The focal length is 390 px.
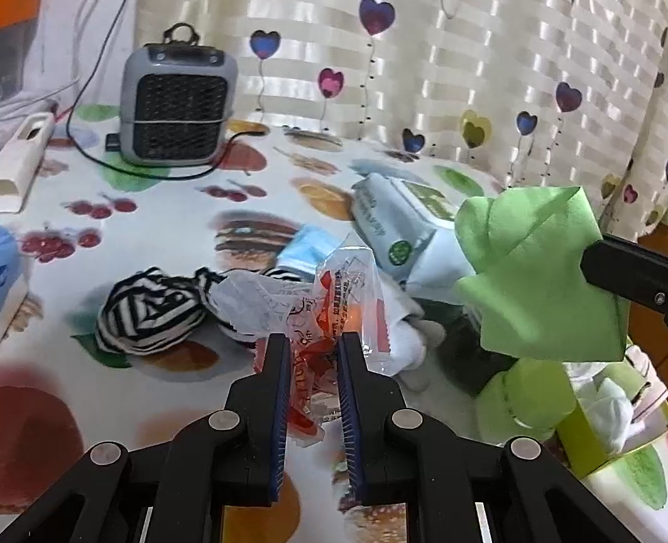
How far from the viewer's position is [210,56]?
0.32 m

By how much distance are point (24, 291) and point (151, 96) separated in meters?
0.22

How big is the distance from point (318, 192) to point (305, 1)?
1.023 feet

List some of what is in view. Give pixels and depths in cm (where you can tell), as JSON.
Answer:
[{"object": "green cloth", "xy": [537, 269], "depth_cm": 16.0}, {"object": "bench", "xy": [160, 402], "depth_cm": 19.8}, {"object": "crinkly clear-and-red wrapper", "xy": [336, 301]}]

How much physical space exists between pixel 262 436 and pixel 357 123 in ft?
2.08

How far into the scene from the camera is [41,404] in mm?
164

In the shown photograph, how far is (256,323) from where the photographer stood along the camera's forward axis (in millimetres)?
127

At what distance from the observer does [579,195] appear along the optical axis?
13.9 cm

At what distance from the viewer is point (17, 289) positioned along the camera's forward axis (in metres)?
0.19

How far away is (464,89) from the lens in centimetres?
63.5

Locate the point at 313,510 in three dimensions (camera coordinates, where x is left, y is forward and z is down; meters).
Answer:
(0.009, 0.178, 0.127)

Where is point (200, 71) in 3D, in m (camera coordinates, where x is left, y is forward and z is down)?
(0.126, 0.320, -0.191)

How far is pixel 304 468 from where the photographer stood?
0.20 meters

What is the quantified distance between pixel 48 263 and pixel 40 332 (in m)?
0.07

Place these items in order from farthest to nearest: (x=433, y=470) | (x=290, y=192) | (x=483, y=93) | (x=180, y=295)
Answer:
(x=483, y=93) > (x=290, y=192) > (x=180, y=295) > (x=433, y=470)

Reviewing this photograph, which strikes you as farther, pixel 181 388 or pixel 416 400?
pixel 416 400

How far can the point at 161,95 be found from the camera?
319 mm

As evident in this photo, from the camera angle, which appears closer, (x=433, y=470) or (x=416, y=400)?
(x=433, y=470)
